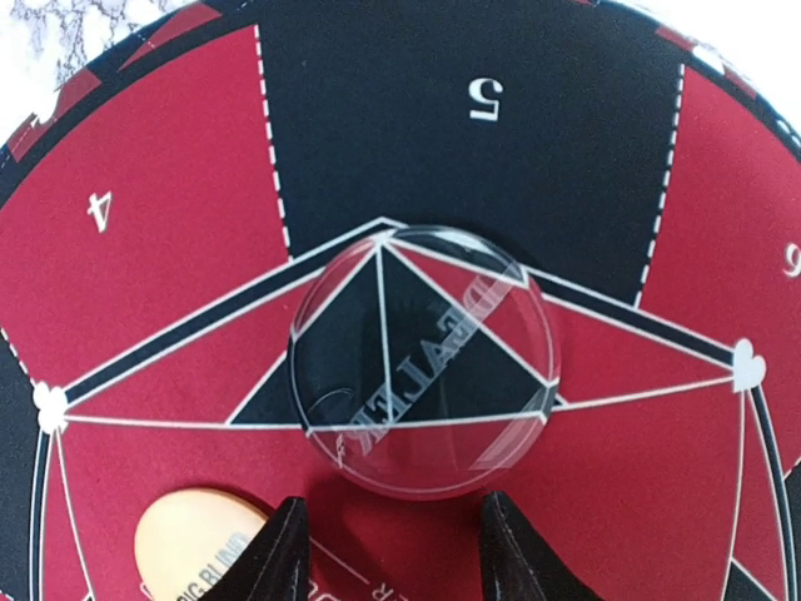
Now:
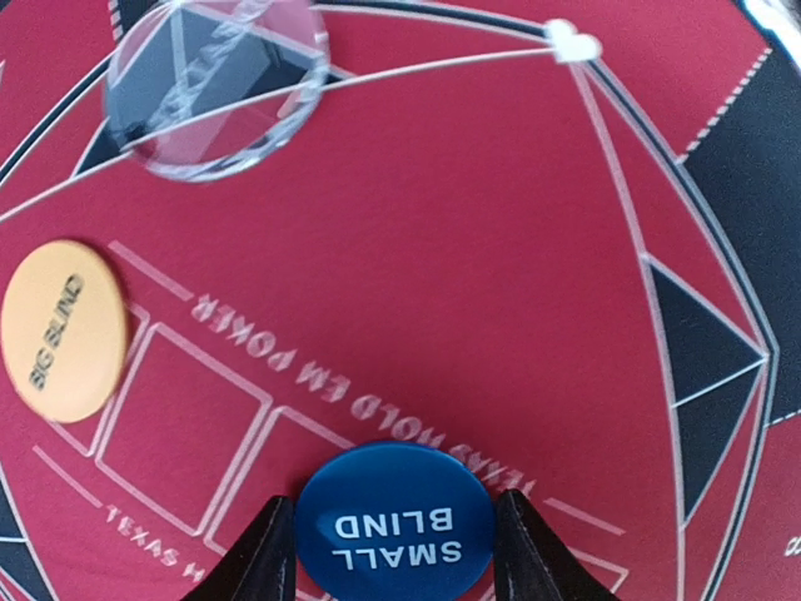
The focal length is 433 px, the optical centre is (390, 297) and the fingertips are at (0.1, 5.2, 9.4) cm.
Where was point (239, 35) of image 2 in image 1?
[469, 335]
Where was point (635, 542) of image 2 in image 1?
out of view
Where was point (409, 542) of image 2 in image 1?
out of view
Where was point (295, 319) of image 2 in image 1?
out of view
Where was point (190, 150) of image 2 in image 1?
[396, 462]
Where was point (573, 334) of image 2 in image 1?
out of view
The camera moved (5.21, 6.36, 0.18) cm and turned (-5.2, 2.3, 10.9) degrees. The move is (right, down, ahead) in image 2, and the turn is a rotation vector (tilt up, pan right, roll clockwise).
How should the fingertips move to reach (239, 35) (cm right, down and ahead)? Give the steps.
In image 1: (469, 335)
Lens distortion: too large to triangulate
Depth ≈ 9.4 cm
Right of the camera ≈ -3.9 cm
Down from the camera ≈ -6.8 cm
From the fingertips = (right, down, depth) − fingertips = (-3.9, -6.8, 9.4) − (0.1, 5.2, 9.4) = (-4.0, -12.0, 0.0) cm
Would the fingertips close on that exact spot? no
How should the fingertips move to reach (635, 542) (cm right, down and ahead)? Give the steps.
In image 1: out of view, so can't triangulate
Depth ≈ 9.5 cm
Right of the camera ≈ 6.9 cm
Down from the camera ≈ 6.9 cm
From the fingertips = (right, down, depth) − fingertips = (6.9, 6.9, 9.5) − (0.1, 5.2, 9.4) = (6.8, 1.7, 0.1) cm
Would the fingertips close on that exact spot? no
